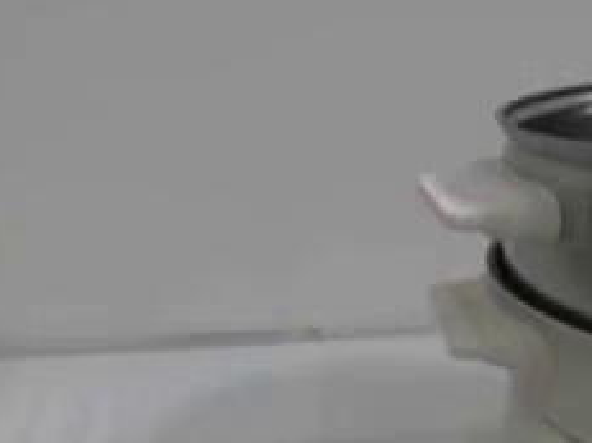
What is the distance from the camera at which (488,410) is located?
0.60 m

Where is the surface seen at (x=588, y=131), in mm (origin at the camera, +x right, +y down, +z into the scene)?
(154, -46, 480)

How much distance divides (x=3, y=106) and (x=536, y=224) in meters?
0.48

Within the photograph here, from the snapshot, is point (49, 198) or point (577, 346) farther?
point (49, 198)

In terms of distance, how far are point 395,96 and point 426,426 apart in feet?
0.88

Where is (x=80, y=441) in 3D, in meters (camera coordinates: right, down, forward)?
(-0.153, 0.156, 0.576)

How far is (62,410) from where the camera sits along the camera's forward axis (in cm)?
62.2

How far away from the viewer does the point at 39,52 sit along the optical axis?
26.70 inches

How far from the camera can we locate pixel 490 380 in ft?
2.12

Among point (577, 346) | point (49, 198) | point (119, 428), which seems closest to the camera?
point (577, 346)

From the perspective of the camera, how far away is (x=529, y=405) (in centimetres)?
38.2

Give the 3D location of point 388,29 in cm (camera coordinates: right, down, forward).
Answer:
(6.9, -14.8, 69.1)

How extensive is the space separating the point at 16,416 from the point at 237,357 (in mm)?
190

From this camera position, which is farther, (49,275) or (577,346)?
(49,275)

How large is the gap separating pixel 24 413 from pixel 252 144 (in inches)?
11.14

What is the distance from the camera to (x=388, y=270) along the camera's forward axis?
73.5 cm

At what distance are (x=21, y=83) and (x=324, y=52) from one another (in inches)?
9.68

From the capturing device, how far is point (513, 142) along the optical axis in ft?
1.25

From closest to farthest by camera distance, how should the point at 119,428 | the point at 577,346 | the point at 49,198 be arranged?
1. the point at 577,346
2. the point at 119,428
3. the point at 49,198

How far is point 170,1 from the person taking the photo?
0.68m

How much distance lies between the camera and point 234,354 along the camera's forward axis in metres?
0.71

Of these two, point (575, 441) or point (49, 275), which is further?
point (49, 275)

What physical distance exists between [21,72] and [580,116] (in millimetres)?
430
